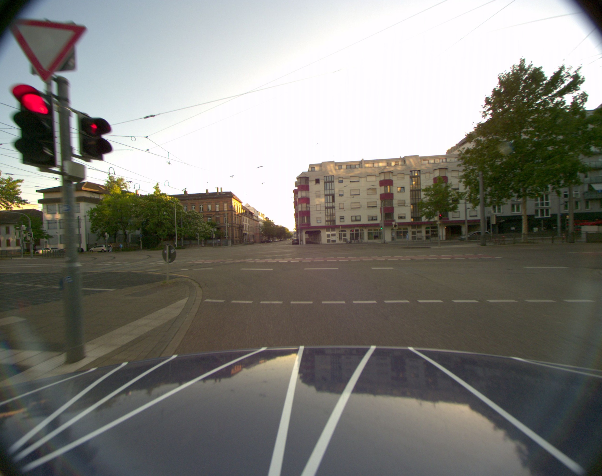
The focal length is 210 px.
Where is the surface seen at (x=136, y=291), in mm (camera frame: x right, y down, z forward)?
(-5178, 1582, 6596)

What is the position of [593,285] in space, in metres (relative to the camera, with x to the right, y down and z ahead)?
(8.51, 1.32, 6.17)

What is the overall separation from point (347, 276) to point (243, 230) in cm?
7406

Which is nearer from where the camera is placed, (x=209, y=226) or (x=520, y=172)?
(x=520, y=172)

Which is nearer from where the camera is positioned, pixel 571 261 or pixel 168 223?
pixel 571 261

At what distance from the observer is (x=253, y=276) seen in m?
8.73

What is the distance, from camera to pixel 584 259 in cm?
1054

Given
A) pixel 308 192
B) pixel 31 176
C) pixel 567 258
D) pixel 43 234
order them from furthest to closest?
pixel 43 234 → pixel 308 192 → pixel 567 258 → pixel 31 176

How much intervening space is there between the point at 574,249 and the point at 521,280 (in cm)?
1414

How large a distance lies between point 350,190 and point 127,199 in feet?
152

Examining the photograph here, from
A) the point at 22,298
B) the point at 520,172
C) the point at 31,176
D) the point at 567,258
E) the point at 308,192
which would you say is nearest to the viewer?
the point at 31,176

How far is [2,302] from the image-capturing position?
5997 mm

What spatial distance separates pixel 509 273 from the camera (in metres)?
8.34

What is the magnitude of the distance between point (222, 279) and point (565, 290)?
10.5m

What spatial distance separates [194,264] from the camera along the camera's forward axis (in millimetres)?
13912

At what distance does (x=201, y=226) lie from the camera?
52.4 meters

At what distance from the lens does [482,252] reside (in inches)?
574

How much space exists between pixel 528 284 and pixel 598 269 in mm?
5366

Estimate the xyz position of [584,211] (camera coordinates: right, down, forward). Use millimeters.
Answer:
(53618, -5504, 40166)

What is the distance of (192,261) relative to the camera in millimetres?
15565

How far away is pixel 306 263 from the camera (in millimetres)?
12625

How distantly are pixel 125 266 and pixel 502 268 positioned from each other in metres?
21.3

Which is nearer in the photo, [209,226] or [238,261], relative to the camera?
[238,261]
